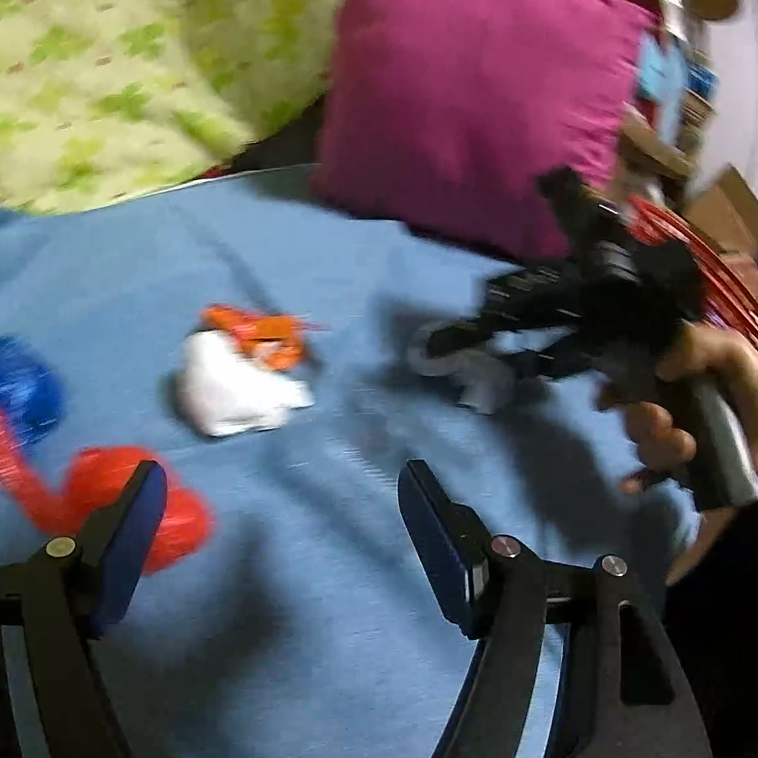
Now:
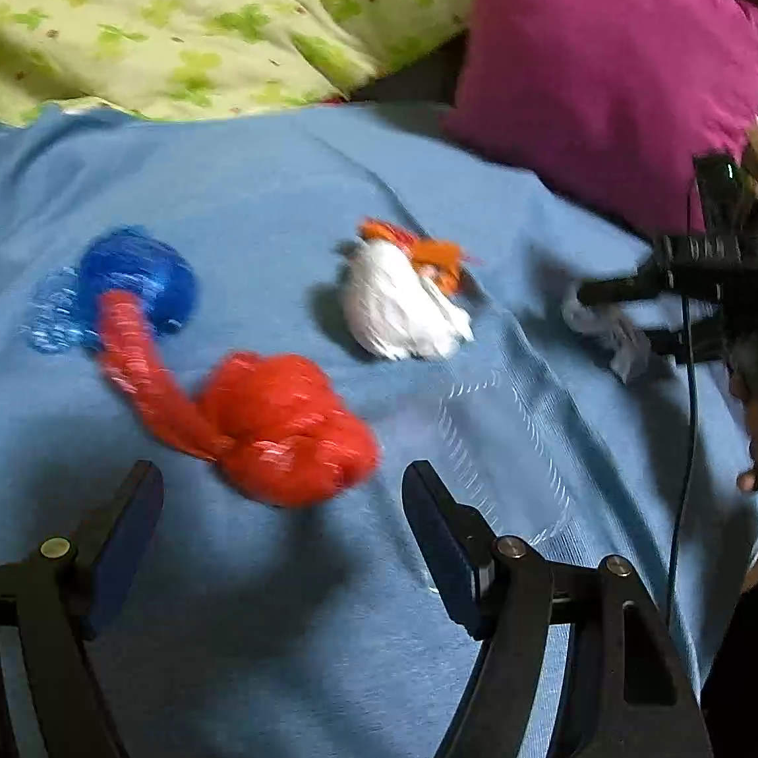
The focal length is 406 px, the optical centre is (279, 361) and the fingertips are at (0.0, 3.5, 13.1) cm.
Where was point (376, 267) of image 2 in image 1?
[203, 356]
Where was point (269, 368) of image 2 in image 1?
[112, 460]
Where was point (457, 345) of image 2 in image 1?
[294, 413]
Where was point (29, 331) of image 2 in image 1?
out of view
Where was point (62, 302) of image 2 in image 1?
out of view
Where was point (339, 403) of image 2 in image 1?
[172, 482]
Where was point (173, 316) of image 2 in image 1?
[43, 419]
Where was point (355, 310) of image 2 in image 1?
[188, 397]
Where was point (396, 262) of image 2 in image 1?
[222, 349]
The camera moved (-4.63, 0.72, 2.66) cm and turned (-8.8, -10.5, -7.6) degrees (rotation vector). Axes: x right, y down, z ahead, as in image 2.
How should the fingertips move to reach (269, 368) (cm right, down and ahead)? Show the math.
Same point in image 1: (112, 460)
Lens distortion: too large to triangulate
Depth by eye ≈ 16.5 cm
Right of the camera = (x − centre x) × depth ÷ focal length = (269 − 279) × 16.5 ÷ 406 = -0.4 cm
Down from the camera = (y − centre y) × depth ÷ focal length = (368 − 361) × 16.5 ÷ 406 = 0.3 cm
From the fingertips = (right, down, depth) − fingertips = (-0.4, 0.3, 16.5) − (0.0, 3.5, 13.1) = (-0.4, -3.2, 3.4) cm
Between the fingers? no
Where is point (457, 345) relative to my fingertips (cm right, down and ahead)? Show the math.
Same point in image 1: (294, 413)
Lens distortion: too large to triangulate
Depth by eye ≈ 20.8 cm
Right of the camera ≈ 9.8 cm
Down from the camera ≈ -0.9 cm
From the fingertips = (right, down, depth) − fingertips = (9.8, -0.9, 20.8) − (0.0, 3.5, 13.1) = (9.8, -4.4, 7.7) cm
Between the fingers? no
